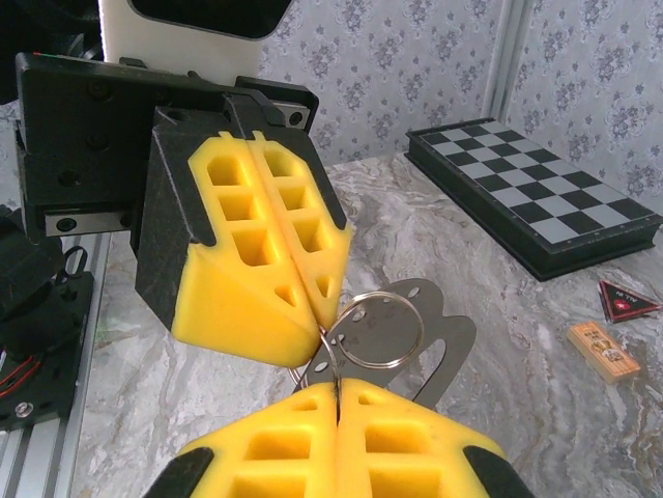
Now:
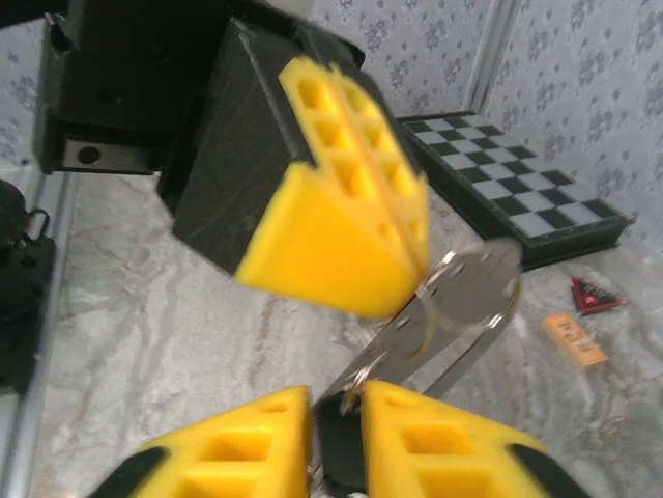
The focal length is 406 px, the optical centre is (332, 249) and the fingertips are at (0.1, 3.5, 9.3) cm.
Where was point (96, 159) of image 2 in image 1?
[74, 226]
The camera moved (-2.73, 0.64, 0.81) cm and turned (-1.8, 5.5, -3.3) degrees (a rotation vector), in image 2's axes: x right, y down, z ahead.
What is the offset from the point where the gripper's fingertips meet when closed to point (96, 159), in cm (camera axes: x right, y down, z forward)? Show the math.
In image 1: (74, 226)
Lens distortion: small
With the camera's turn undone = (74, 226) rotated by (1.8, -5.5, 3.3) degrees = (17, 194)
Parallax in x = 17 - 96 = -79 px
Pixels from centre = 17 - 332 = -315 px
Depth = (focal length * move right - pixels from centre * move ahead) / parallax = (406 * (-2.73) - (-315) * 0.81) / (-79) = (-1108.38 - (-255.15)) / (-79) = -853.23 / (-79) = 10.8 cm
Right of the camera = (x - centre x) * depth / focal length = (96 - 332) * 10.8 / 406 = -6.3 cm
Down from the camera = (y - centre y) * depth / focal length = (159 - 249) * 10.8 / 406 = -2.4 cm
Offset = (right, down, depth) - fingertips = (-6.3, -2.4, 10.8) - (0.1, 3.5, 9.3) = (-6.4, -5.9, 1.5) cm
Would closing now pinch that exact spot? no
